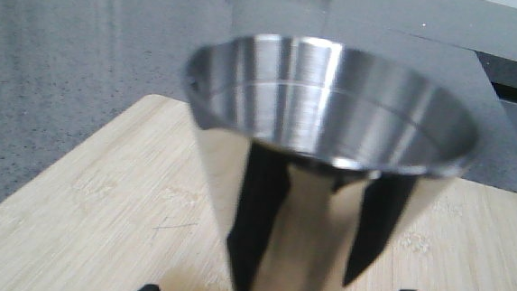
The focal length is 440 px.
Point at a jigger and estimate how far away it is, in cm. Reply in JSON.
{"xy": [328, 142], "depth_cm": 8.9}
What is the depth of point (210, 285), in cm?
18.1
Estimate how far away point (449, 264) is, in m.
0.221
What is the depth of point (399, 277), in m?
0.206
